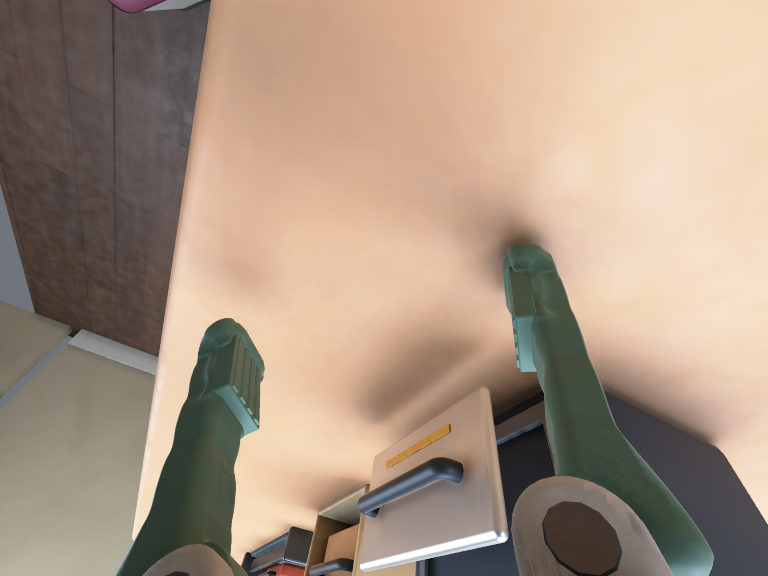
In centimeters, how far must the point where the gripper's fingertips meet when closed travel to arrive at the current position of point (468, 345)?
5.7

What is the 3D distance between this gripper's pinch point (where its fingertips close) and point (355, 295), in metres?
0.019

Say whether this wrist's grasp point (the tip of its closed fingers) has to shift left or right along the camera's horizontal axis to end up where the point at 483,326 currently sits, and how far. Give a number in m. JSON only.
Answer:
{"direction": "right", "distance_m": 0.049}

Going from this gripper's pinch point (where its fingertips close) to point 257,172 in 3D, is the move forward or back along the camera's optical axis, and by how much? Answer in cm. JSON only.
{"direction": "back", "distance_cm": 1.8}

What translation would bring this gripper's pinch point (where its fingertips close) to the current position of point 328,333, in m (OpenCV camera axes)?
(-0.025, 0.014, 0.036)

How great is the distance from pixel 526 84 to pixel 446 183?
0.034 meters

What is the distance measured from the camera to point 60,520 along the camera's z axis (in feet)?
3.910

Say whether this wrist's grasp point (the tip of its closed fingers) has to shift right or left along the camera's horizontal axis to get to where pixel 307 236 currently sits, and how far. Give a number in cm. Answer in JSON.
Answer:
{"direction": "left", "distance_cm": 2.7}

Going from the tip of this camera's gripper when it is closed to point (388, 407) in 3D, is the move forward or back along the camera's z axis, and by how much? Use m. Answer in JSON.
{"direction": "forward", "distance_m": 0.076}

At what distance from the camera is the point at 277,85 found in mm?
99

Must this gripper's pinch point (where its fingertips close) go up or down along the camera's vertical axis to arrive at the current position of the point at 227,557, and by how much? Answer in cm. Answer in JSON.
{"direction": "down", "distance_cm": 4.1}

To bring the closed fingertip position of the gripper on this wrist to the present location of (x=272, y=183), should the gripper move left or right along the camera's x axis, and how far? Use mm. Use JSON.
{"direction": "left", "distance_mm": 36}

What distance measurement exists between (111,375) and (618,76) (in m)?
2.001

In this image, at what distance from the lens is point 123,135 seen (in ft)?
3.063

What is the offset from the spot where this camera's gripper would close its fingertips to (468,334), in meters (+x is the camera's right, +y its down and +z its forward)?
(0.044, 0.012, 0.024)

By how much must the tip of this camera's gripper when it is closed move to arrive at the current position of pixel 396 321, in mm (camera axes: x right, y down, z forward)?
(10, 6, 24)

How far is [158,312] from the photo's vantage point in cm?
143.3

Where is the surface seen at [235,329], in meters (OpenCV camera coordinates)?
(-0.056, 0.016, 0.128)

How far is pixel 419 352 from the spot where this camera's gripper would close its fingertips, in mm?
49

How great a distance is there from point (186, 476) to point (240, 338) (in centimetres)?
5.6
